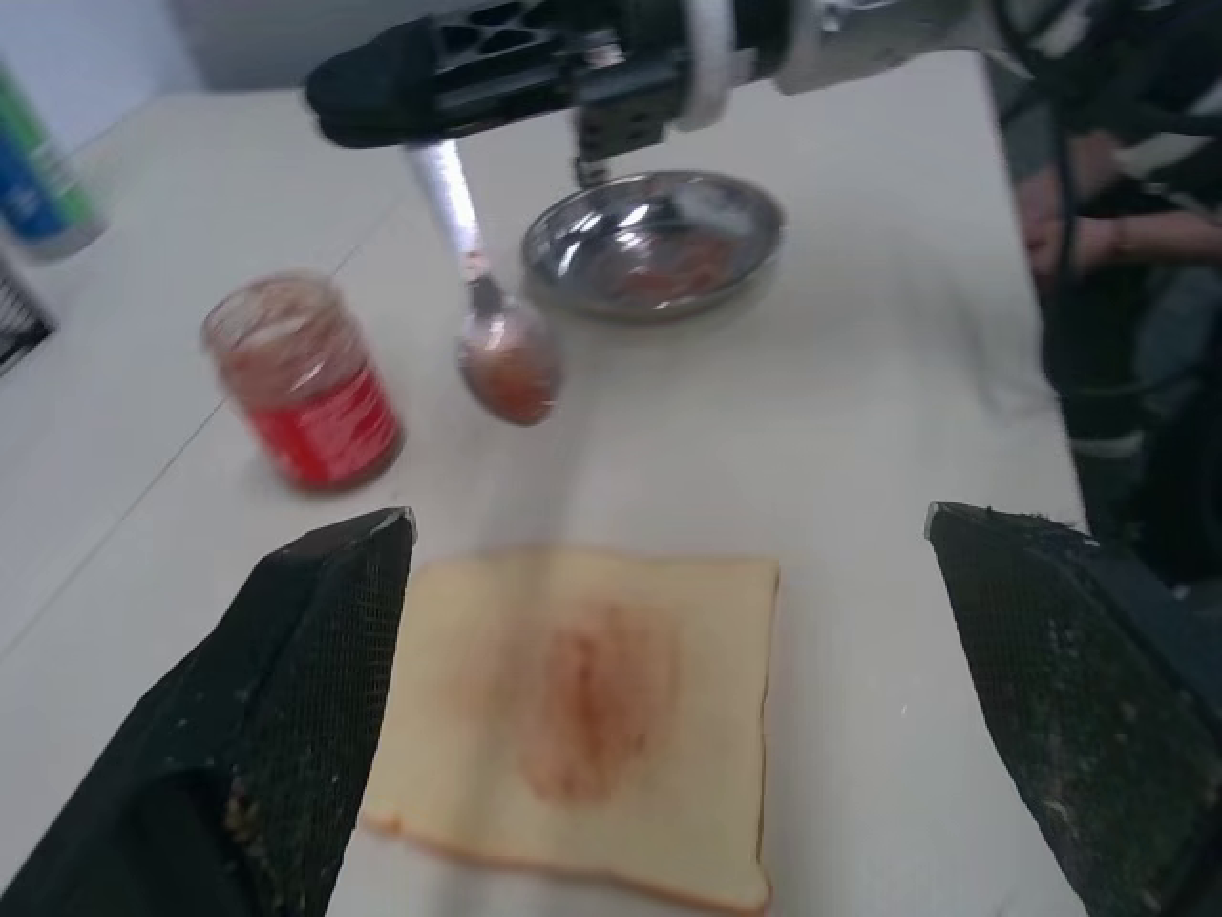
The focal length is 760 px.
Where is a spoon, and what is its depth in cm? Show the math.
Pixel: (506, 348)
Edges: (418, 147), (536, 423)
Span in the image = √((536 - 418)² + (423 - 147)²) = 300 px
True span ≈ 8.7 cm
Depth = focal length × true span / span in the image = 760 × 8.7 / 300 = 22.0 cm
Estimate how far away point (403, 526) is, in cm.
10.0
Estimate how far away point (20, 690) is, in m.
0.27
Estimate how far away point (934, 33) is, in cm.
22.8
